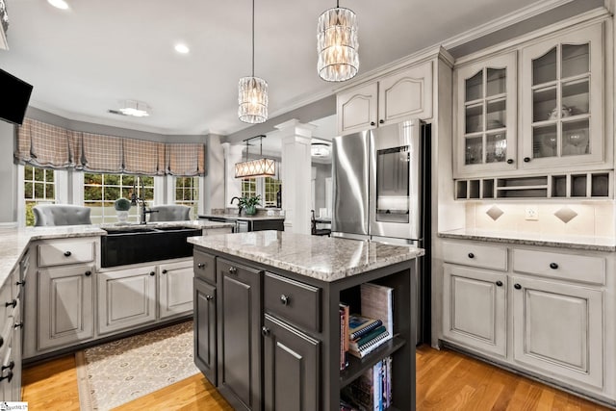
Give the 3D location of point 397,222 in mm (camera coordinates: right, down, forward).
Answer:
(741, 144, 2457)

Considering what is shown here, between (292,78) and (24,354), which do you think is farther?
(292,78)

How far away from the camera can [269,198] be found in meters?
7.25

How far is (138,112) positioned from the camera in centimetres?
414

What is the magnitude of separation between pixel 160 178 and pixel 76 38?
3464mm

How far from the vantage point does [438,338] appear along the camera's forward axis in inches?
92.3

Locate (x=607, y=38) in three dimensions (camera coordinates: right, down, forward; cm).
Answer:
(184, -103, 181)

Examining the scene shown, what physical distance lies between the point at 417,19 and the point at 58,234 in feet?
10.4

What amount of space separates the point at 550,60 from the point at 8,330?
3.36m

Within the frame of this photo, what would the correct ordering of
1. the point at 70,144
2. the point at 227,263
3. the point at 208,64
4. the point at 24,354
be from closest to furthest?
1. the point at 227,263
2. the point at 24,354
3. the point at 208,64
4. the point at 70,144

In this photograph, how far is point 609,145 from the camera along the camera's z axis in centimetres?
182

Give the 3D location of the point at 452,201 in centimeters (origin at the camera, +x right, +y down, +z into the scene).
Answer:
(123, -3, 251)

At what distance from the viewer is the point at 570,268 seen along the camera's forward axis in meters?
1.76

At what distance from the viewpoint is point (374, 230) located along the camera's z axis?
8.52ft

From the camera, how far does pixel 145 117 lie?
502cm

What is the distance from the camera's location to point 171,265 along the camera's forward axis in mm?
2742

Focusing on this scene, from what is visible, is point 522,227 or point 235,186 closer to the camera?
point 522,227

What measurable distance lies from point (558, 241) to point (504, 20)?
1686 mm

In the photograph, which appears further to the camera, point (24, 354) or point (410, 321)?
point (24, 354)

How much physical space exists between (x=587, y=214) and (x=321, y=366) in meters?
2.25

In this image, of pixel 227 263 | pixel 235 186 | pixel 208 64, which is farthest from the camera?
pixel 235 186

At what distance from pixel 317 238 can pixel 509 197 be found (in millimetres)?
1640

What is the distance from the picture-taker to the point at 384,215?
254cm
